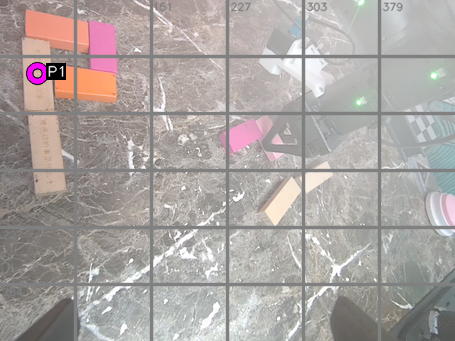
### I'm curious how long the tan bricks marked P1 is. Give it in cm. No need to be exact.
It's 7 centimetres long.

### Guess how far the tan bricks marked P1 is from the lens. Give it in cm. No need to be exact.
The depth is 26 centimetres.

